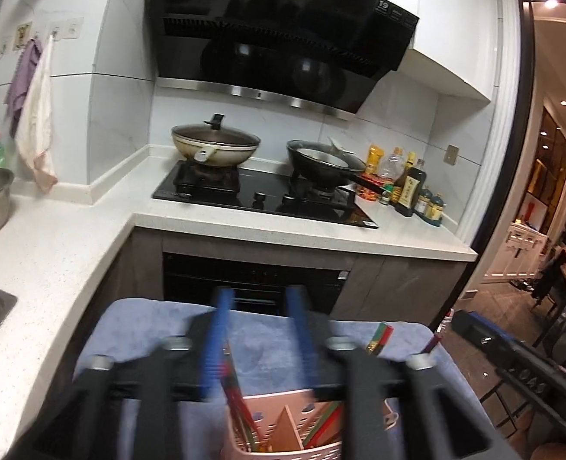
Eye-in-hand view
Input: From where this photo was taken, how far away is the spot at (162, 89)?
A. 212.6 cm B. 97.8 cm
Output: B
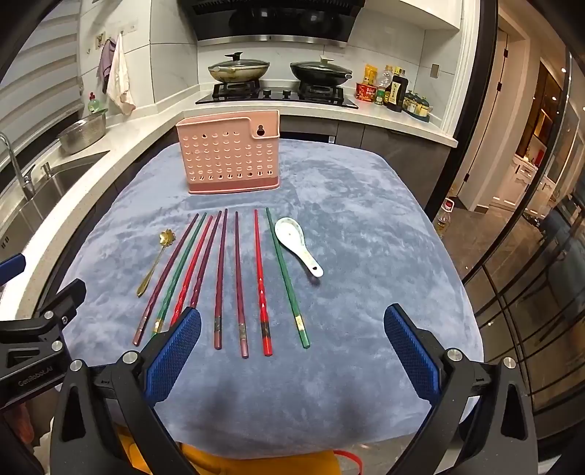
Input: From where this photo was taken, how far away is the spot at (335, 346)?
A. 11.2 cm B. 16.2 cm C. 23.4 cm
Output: C
